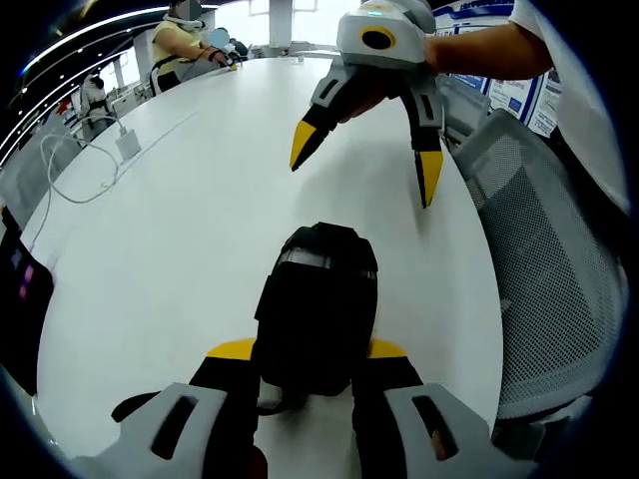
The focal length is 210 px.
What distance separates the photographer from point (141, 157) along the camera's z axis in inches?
11.17

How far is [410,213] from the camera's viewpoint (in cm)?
22.1

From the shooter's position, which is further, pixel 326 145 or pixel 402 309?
pixel 326 145

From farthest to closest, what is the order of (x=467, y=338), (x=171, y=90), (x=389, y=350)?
1. (x=171, y=90)
2. (x=467, y=338)
3. (x=389, y=350)

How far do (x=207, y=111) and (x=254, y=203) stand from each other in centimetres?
39.1

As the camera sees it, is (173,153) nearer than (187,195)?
No

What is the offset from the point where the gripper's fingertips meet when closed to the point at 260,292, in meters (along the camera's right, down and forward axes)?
(-0.045, -0.018, 0.044)

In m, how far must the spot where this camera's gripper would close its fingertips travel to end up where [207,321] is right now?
0.09

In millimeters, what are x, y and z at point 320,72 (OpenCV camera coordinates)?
(37, -778, 739)

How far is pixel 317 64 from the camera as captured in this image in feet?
3.06

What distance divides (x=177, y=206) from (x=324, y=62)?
4.680 feet

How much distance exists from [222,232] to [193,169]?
0.449ft

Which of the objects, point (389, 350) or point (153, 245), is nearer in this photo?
point (389, 350)

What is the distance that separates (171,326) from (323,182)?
0.22 m

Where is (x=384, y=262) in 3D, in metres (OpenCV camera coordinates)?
(0.065, 0.020, 0.182)

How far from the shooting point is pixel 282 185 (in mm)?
233

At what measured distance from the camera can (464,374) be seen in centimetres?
12.1

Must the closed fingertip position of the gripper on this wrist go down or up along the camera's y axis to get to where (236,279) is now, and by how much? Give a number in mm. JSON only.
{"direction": "up", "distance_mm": 26}

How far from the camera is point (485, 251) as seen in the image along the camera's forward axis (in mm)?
196

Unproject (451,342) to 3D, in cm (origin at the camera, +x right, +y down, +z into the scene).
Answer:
(12.2, 8.9, 13.9)

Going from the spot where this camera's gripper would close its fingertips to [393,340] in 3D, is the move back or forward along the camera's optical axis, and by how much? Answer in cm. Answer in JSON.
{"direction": "forward", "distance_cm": 2.7}

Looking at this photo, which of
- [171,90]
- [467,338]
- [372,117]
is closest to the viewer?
[467,338]

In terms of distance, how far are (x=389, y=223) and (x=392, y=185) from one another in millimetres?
67

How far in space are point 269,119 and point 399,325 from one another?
15.49 inches

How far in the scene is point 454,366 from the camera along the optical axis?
0.415ft

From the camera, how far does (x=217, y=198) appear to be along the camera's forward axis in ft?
0.71

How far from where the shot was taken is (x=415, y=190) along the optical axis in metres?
0.25
